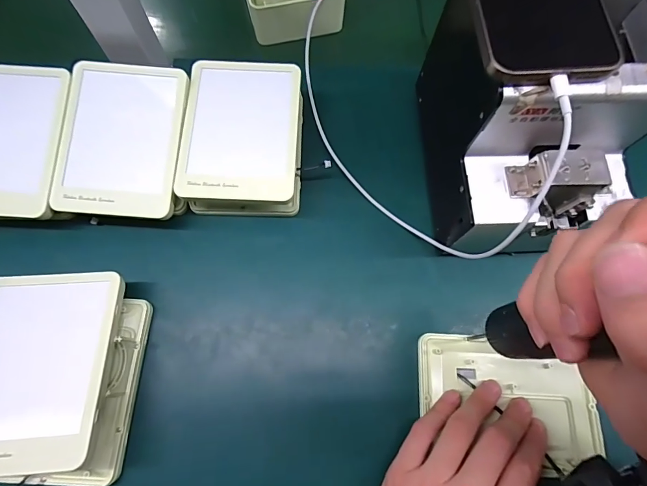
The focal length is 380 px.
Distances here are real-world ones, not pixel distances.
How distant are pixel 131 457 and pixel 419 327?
0.247 meters

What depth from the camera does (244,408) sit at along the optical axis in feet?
0.965

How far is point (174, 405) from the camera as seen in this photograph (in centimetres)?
29.0

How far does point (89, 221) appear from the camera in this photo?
337mm

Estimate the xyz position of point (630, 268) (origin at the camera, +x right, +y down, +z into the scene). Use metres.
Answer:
(0.093, 0.008, 0.114)

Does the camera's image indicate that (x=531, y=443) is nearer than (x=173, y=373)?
Yes

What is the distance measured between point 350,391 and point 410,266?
4.64 inches

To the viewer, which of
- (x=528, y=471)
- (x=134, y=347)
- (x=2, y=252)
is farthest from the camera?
(x=2, y=252)

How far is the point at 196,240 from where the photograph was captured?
342 millimetres

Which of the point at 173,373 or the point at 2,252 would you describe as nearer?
the point at 173,373

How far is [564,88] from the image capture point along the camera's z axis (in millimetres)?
215

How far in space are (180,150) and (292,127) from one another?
0.098 metres

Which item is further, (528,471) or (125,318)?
(125,318)

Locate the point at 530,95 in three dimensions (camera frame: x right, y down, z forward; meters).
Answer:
(0.123, -0.087, 0.223)

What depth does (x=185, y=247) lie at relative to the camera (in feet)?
1.114

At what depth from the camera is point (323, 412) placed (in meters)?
0.301

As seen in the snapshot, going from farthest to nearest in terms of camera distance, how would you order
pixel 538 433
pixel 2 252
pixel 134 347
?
pixel 2 252, pixel 134 347, pixel 538 433

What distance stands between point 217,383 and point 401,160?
26.2cm

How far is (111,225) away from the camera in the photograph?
0.342m

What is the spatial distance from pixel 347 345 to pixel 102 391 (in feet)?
0.598

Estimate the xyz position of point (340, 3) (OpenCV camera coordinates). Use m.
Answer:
(0.019, -0.263, 0.414)

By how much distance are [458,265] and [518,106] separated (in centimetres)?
14.3

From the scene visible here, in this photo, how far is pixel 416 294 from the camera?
0.328 meters
